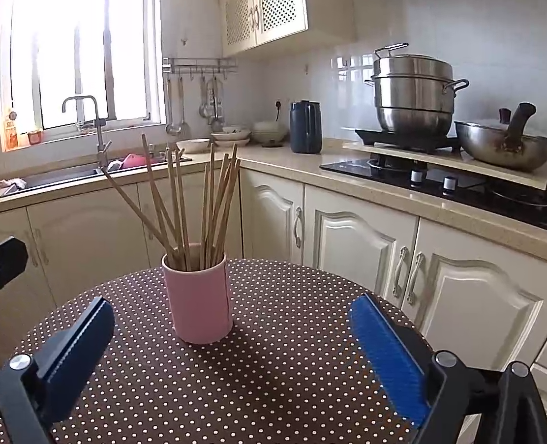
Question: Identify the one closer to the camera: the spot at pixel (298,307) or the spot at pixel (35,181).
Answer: The spot at pixel (298,307) is nearer.

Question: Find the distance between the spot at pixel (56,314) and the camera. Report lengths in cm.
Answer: Somewhere near 38.2 centimeters.

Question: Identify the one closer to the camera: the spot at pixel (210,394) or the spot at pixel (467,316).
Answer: The spot at pixel (210,394) is closer to the camera.

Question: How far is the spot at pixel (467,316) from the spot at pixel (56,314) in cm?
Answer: roughly 83.1 centimeters

